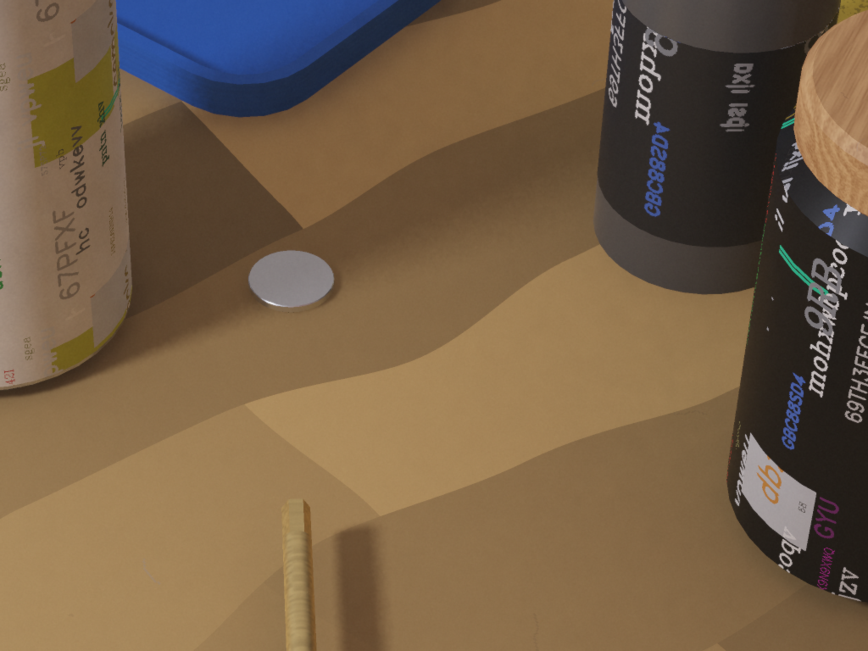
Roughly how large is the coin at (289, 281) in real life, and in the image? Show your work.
Physical span: about 2.0 cm
Opposite edges: (248, 281), (333, 281)
Span in the image = 333 - 248 = 85 px
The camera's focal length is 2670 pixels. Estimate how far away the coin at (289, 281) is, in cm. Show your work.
Distance = focal length * physical span / span in the image = 2670 * 2.0 / 85 = 62.8 cm
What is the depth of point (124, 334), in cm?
62.5
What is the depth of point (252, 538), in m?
0.578
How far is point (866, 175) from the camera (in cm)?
49.7
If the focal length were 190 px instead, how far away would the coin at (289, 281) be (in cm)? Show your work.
Distance = focal length * physical span / span in the image = 190 * 2.0 / 85 = 4.5 cm
